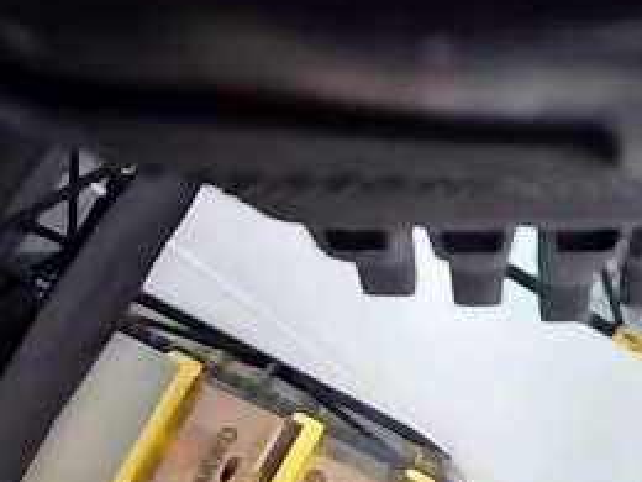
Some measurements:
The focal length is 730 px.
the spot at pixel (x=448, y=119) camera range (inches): 2
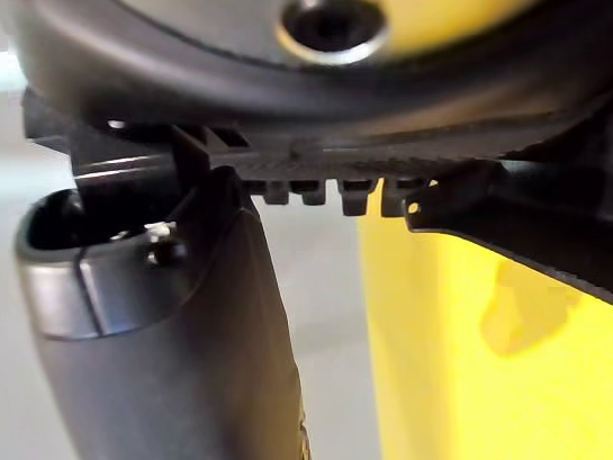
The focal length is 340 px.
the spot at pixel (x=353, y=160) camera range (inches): 3
